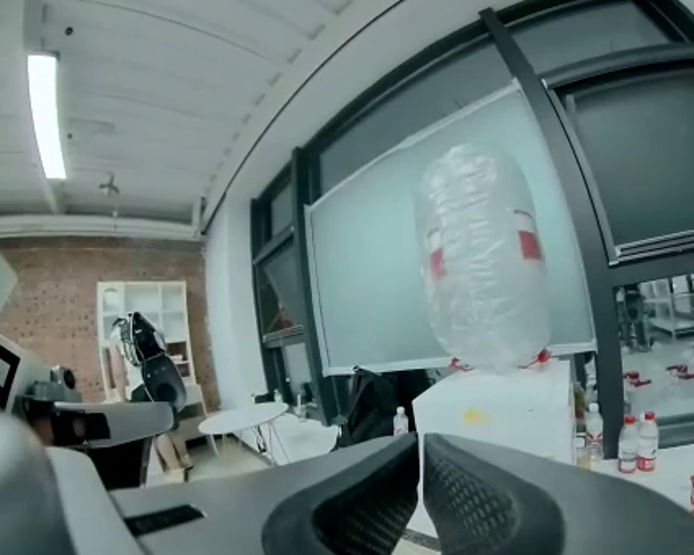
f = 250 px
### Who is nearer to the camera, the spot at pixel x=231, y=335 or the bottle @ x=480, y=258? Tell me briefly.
It looks like the bottle @ x=480, y=258 is nearer.

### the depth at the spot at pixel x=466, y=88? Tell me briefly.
Roughly 1.20 m from the viewpoint.

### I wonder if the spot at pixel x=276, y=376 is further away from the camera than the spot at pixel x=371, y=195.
yes

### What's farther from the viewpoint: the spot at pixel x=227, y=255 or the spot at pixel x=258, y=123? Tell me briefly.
The spot at pixel x=227, y=255 is the more distant one.

